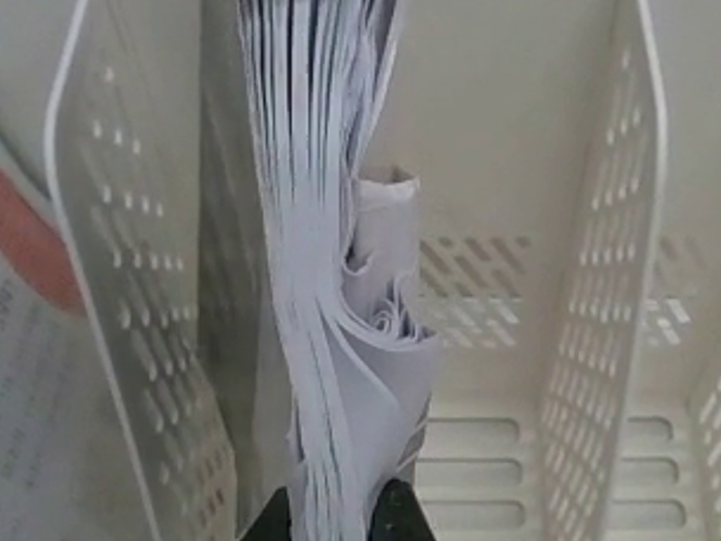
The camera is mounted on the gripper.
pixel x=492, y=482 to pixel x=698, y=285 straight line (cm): 14.3
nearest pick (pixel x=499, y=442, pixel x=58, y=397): pixel x=58, y=397
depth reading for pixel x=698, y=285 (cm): 40.2
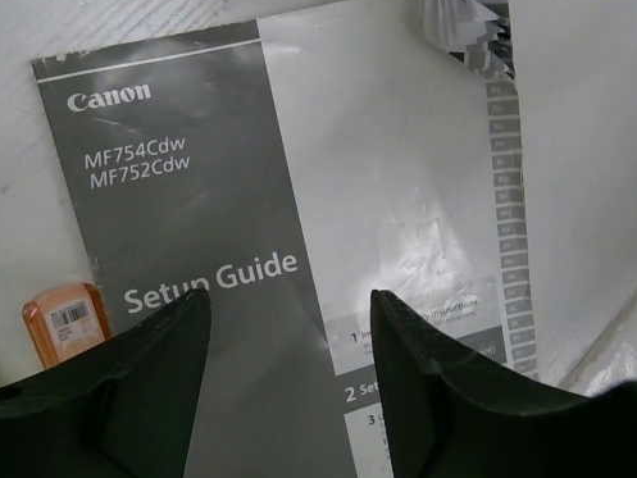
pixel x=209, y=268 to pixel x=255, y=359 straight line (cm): 4.3
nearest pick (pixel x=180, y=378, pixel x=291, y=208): pixel x=180, y=378
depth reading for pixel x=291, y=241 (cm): 21.1
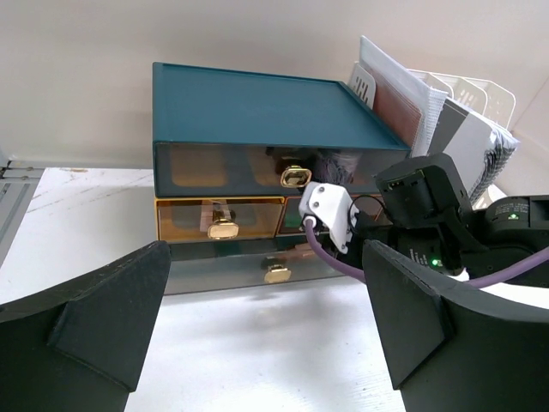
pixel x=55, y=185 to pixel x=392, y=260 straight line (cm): 65.4
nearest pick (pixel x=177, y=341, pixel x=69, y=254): pixel x=177, y=341
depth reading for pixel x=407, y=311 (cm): 9.8
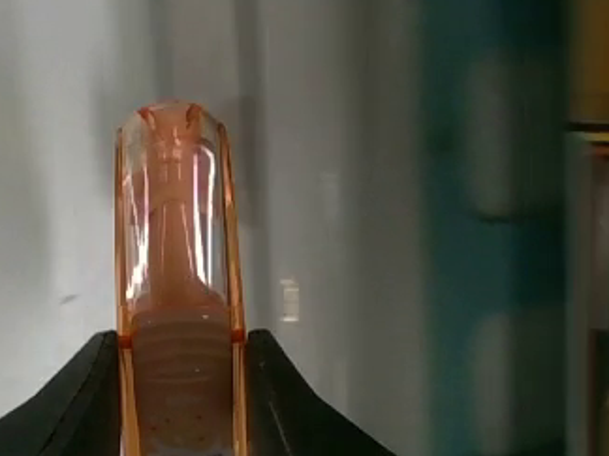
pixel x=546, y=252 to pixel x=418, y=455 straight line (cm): 10.3
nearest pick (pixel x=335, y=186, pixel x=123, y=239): pixel x=123, y=239
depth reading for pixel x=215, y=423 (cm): 13.4
